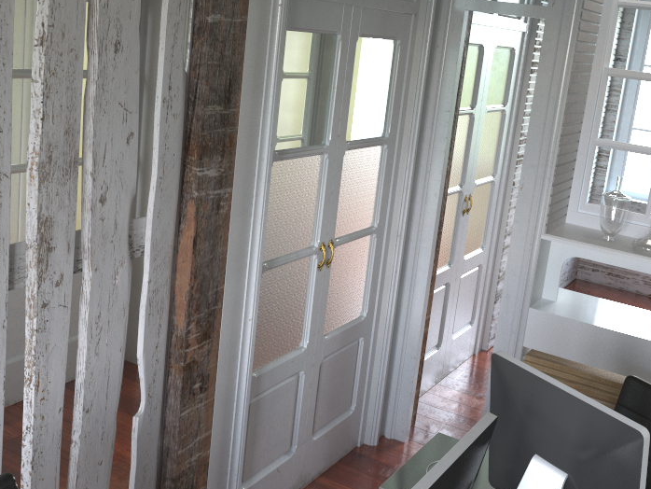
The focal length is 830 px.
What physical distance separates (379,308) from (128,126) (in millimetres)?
1948

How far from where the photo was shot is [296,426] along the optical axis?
3.54 meters

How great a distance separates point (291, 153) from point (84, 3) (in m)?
1.10

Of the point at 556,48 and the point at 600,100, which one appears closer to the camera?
the point at 556,48

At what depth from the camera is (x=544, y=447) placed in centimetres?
207

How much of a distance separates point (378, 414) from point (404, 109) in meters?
1.50

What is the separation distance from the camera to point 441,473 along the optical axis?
1575mm

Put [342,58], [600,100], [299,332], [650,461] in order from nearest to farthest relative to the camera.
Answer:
1. [650,461]
2. [342,58]
3. [299,332]
4. [600,100]

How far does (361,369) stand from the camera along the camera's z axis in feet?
13.0

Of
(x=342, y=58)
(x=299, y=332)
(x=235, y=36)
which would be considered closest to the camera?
(x=235, y=36)

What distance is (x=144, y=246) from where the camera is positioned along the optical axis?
2.47 metres

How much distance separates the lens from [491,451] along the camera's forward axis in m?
2.30

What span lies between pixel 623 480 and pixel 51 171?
1.56 metres

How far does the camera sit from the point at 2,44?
188cm

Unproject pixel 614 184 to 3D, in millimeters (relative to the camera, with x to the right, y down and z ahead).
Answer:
(1345, -279, 3770)

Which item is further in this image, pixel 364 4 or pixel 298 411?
pixel 298 411

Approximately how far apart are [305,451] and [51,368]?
64.2 inches

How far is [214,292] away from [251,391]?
58cm

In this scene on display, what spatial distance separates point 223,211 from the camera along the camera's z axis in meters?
2.66

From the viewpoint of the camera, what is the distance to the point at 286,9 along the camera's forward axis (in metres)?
2.65

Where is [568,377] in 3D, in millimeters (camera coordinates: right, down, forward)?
(1089, 596, 3686)

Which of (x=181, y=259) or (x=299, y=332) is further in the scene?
(x=299, y=332)

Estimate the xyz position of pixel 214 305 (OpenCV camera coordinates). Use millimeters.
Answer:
(-360, 198, 2742)
